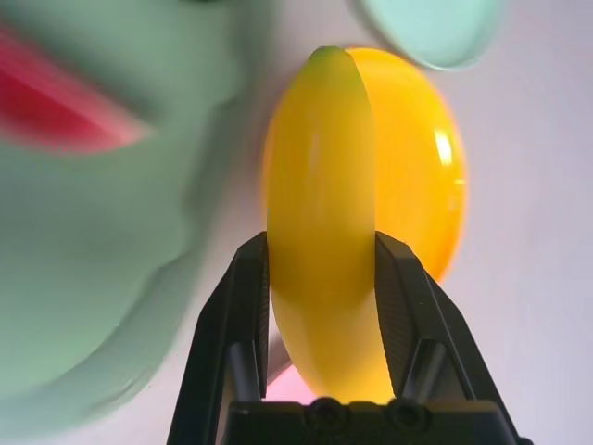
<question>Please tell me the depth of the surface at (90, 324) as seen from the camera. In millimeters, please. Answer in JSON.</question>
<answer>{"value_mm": 192}</answer>
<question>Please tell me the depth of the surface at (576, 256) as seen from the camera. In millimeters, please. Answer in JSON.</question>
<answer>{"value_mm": 445}</answer>
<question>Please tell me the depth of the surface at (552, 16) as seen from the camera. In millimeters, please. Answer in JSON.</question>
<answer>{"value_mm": 397}</answer>
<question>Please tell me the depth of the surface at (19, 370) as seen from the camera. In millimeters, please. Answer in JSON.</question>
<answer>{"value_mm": 178}</answer>
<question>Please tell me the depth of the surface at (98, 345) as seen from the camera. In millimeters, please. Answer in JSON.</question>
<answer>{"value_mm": 194}</answer>
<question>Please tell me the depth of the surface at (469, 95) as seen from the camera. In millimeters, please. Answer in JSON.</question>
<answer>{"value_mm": 330}</answer>
